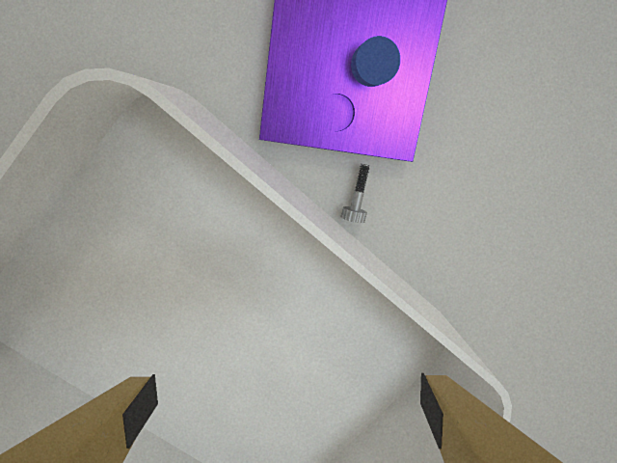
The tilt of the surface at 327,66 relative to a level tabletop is 0 deg.
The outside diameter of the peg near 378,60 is 0.022 metres.
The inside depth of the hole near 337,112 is 0.005 metres.
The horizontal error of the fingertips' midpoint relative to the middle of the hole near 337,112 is 0.082 metres.
